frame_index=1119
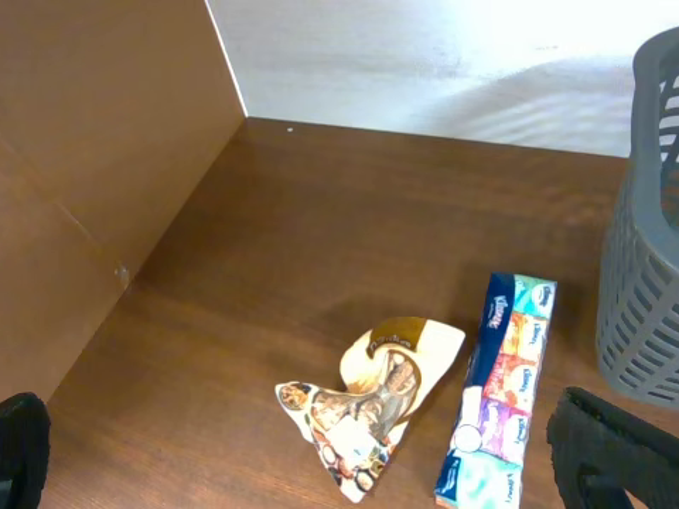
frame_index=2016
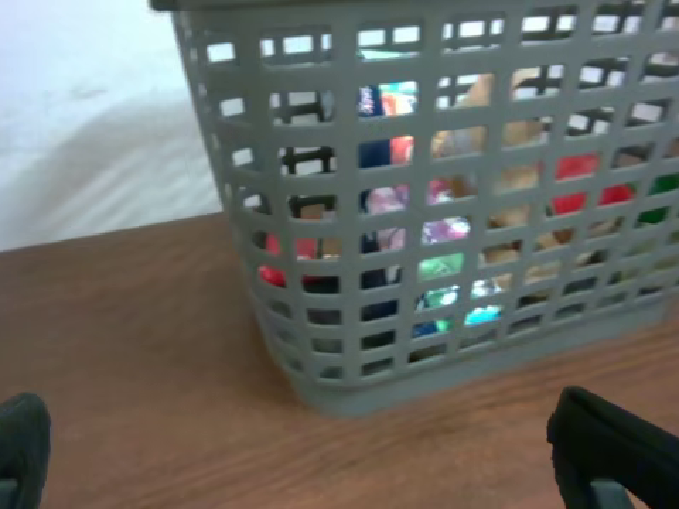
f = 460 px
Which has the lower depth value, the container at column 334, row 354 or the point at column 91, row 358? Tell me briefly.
That's the container at column 334, row 354.
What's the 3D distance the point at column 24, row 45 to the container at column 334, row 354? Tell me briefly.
About 468mm apart.
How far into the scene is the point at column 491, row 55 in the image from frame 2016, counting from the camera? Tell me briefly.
That's 188mm.
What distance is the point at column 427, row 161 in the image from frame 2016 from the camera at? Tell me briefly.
205mm or so.
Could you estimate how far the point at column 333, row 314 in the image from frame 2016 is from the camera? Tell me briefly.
I'd say 254mm.
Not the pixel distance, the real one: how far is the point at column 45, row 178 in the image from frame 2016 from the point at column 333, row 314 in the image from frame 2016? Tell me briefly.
Roughly 453mm.
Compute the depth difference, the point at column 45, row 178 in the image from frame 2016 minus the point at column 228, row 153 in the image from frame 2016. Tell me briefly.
Around 321mm deeper.
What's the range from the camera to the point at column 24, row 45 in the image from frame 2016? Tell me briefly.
Maybe 461mm.
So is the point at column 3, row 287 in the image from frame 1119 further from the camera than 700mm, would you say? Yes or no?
no
